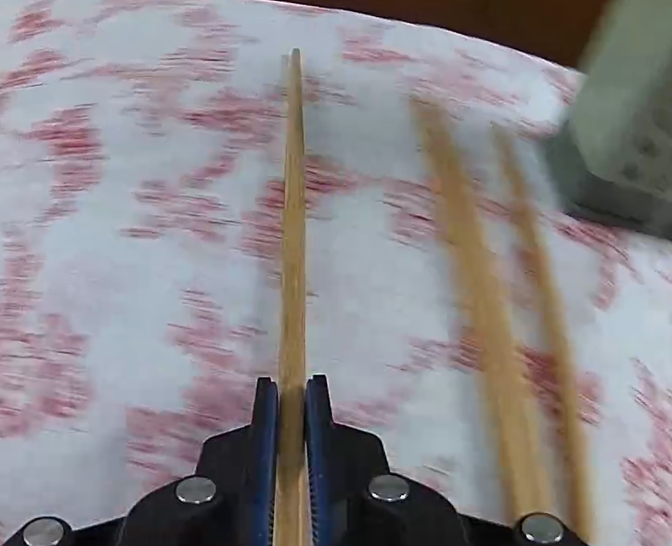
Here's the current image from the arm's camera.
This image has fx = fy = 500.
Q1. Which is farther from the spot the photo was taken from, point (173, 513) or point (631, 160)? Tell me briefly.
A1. Of the pair point (173, 513) and point (631, 160), the one farther out is point (631, 160).

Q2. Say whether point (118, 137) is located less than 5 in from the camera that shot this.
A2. no

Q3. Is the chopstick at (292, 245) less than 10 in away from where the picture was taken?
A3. yes

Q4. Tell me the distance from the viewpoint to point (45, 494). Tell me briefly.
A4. The depth of point (45, 494) is 4 in.

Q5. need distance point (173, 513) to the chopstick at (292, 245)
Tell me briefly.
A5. The actual distance between point (173, 513) and the chopstick at (292, 245) is close to 4 in.

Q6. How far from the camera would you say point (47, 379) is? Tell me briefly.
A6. The estimated depth of point (47, 379) from the camera is 5 in.

